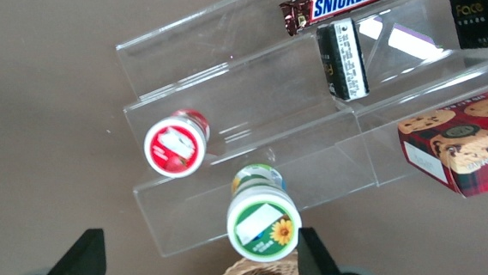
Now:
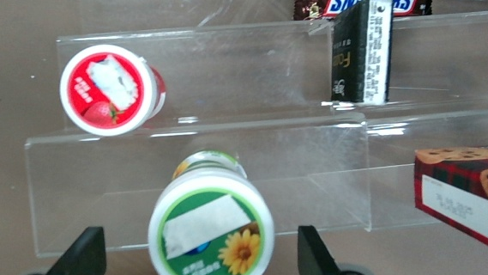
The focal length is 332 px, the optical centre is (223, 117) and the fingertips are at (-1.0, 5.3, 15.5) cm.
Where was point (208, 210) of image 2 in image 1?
[257, 214]
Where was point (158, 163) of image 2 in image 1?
[219, 180]
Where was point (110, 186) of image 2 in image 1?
[192, 201]
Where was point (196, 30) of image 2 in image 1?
[218, 72]
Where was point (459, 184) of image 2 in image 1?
[422, 148]
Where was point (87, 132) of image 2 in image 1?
[170, 177]
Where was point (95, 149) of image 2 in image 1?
[177, 183]
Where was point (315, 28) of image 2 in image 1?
[305, 41]
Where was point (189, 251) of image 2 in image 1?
[253, 238]
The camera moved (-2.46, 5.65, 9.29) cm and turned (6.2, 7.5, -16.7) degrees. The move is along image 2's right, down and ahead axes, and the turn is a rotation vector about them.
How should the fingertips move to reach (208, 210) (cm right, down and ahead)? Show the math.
Same point in image 1: (257, 214)
Lens distortion: small
Without the rotation = (257, 214) rotated by (-6.2, -7.5, 16.7) degrees = (179, 254)
Disparity in y = 254 − 210 = 44 px
Pixels from centre = 254 − 117 = 137 px
Depth = (focal length × move down − pixels from centre × move ahead) / disparity = (332 × 5.65 − 137 × 9.29) / 44 = (1875.8 − 1272.73) / 44 = 603.07 / 44 = 13.7 cm
Right of the camera = (x − centre x) × depth / focal length = (208 − 223) × 13.7 / 332 = -0.6 cm
Down from the camera = (y − centre y) × depth / focal length = (210 − 117) × 13.7 / 332 = 3.8 cm
From the fingertips = (right, down, depth) − fingertips = (-0.6, 3.8, 13.7) − (-1.0, 5.3, 15.5) = (0.4, -1.5, -1.8) cm
Would closing now pinch that exact spot? maybe
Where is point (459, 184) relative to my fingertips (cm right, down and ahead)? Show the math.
Same point in image 1: (422, 148)
Lens distortion: small
Without the rotation = (422, 148) rotated by (-6.2, -7.5, 16.7) degrees = (350, 229)
Disparity in x = 350 − 459 = -109 px
Pixels from centre = 350 − 223 = 127 px
Depth = (focal length × move right − pixels from centre × move ahead) / disparity = (332 × (-2.46) − 127 × 9.29) / (-109) = (-816.72 − 1179.83) / (-109) = -1996.55 / (-109) = 18.3 cm
Right of the camera ≈ 13.2 cm
Down from the camera ≈ 3.7 cm
From the fingertips = (right, down, depth) − fingertips = (13.2, 3.7, 18.3) − (-1.0, 5.3, 15.5) = (14.2, -1.6, 2.8) cm
Would closing now pinch that exact spot? no
